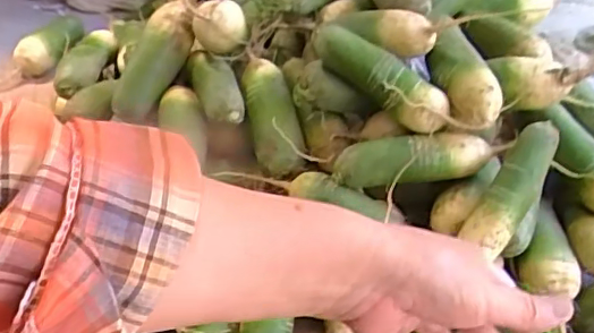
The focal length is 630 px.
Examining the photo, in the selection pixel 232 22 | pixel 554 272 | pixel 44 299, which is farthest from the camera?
pixel 232 22

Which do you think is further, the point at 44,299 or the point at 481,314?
the point at 481,314

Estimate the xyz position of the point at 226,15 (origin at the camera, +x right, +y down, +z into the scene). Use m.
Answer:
(-0.088, -0.188, 0.785)

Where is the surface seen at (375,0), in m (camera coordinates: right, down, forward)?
(0.114, -0.240, 0.914)

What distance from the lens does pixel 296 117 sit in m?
0.810

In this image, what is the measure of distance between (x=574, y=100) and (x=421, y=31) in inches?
9.16

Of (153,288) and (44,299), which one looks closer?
(44,299)

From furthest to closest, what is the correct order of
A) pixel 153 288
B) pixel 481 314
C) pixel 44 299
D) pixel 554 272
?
pixel 554 272, pixel 481 314, pixel 153 288, pixel 44 299

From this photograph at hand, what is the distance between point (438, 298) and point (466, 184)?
1.476ft

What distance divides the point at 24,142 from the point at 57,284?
0.196ft

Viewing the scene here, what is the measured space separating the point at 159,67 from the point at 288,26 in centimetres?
19.3

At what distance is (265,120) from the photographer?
78.3cm

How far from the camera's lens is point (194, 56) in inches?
33.19

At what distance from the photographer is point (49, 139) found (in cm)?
25.3

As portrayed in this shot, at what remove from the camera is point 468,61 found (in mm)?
717

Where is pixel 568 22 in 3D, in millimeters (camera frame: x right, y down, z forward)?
(431, -230, 1004)

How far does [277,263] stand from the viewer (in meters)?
0.290

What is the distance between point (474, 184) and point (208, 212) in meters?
0.522

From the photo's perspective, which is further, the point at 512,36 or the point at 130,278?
the point at 512,36

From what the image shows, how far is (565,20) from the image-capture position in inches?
39.53

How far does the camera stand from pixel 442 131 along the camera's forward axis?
740 millimetres

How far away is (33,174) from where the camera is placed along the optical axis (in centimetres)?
24.1

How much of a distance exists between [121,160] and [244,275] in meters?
0.074
